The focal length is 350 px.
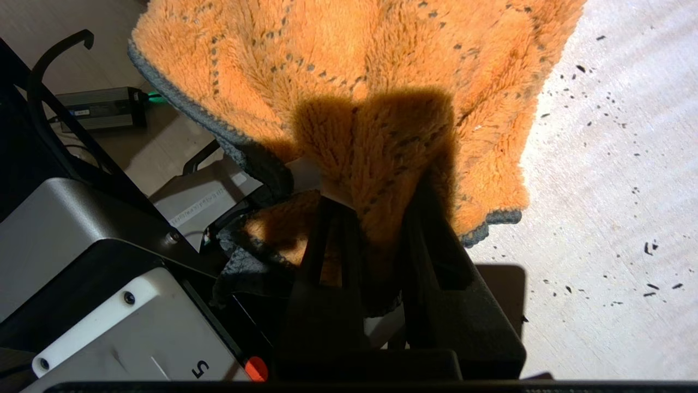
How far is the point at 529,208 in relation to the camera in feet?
0.416

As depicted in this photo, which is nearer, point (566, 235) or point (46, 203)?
point (566, 235)

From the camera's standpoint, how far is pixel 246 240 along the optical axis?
12.8cm

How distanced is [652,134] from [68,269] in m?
0.317

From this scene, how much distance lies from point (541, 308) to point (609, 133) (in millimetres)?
67

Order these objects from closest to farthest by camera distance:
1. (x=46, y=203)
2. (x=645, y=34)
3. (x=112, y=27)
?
(x=645, y=34) < (x=46, y=203) < (x=112, y=27)

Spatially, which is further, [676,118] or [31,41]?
[31,41]

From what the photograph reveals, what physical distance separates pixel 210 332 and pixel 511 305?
20.0 cm

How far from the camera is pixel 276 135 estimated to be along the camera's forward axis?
11.8cm

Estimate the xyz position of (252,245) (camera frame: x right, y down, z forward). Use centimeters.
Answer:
(-3.6, 1.7, 12.7)

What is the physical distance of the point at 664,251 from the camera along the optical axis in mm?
123

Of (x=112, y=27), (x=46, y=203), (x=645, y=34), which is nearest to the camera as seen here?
(x=645, y=34)

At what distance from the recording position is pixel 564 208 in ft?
0.410

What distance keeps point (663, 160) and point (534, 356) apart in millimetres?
85

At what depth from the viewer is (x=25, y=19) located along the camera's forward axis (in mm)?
928

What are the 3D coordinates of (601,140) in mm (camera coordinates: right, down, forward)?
(86, -20, 120)

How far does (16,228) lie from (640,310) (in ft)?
1.120

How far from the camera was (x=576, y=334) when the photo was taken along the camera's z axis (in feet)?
0.433

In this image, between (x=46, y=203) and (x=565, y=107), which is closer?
(x=565, y=107)

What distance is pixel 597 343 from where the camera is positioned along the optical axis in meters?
0.131

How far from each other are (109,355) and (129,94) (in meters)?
0.915

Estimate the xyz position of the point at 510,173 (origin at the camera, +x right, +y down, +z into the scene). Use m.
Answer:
(0.055, -0.008, 0.120)

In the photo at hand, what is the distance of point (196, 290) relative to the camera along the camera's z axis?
10.06 inches
